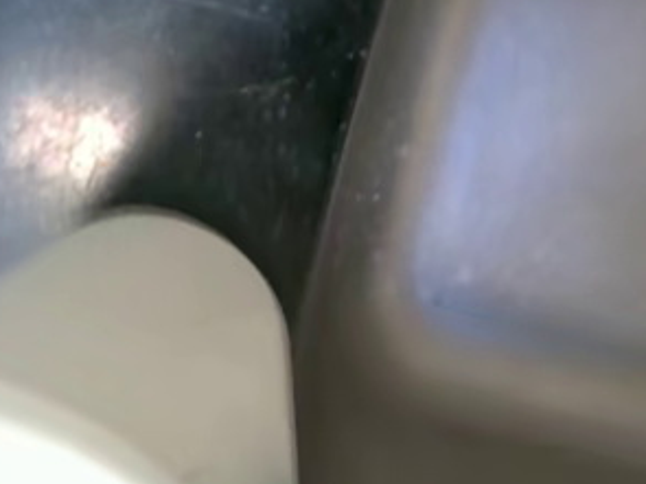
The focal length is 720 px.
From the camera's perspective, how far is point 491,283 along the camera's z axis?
15.4 centimetres

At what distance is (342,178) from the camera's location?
144 millimetres

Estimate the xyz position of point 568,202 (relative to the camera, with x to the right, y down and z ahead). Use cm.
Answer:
(4.8, -0.8, 14.5)

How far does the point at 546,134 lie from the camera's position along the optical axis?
0.140m

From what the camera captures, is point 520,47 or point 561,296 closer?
point 520,47

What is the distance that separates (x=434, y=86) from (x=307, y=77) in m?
0.024

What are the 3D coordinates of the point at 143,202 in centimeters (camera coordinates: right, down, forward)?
(-3.8, -0.8, 14.9)

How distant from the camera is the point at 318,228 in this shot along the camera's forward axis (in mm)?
149

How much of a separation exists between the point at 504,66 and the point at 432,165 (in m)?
0.022

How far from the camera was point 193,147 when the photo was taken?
0.143 metres

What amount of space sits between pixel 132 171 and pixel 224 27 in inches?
1.37

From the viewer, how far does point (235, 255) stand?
0.151 m

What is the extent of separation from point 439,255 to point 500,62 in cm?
4.0

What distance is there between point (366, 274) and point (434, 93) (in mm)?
41

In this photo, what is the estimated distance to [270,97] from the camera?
0.138 meters

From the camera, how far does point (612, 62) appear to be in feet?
0.438

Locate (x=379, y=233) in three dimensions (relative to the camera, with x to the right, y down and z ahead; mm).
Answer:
(12, -2, 150)

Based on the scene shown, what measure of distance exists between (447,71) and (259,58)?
35mm

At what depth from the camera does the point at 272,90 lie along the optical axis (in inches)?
5.42
